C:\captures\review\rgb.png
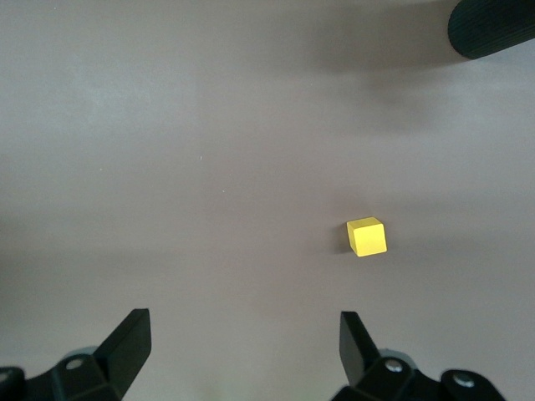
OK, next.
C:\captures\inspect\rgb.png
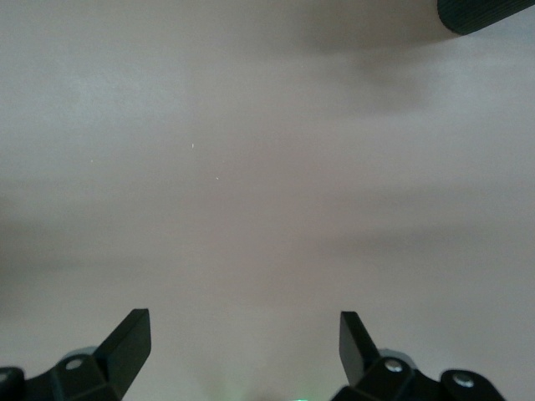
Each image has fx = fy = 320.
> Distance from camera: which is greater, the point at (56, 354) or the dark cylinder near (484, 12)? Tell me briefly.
The point at (56, 354), by depth.
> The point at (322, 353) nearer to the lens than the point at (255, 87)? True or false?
False
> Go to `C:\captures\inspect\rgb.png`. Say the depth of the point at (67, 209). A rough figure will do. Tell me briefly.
Maybe 56 centimeters.
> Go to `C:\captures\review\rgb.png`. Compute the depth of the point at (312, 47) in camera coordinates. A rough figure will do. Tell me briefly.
The depth is 51 centimeters.
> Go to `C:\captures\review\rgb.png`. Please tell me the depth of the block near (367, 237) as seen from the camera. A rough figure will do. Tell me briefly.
I'd estimate 53 centimeters.
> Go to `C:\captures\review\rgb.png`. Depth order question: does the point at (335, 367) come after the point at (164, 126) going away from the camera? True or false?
True
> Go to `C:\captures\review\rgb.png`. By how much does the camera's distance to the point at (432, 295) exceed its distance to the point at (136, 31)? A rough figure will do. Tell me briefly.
The point at (432, 295) sits 9 centimeters further back.
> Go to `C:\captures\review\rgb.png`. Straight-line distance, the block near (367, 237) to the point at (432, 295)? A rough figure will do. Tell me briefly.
It comes to 20 centimeters.
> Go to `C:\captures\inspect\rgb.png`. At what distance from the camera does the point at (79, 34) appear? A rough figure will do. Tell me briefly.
50 centimeters, roughly.
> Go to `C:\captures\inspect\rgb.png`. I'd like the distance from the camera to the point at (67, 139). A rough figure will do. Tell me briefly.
Somewhere near 54 centimeters.
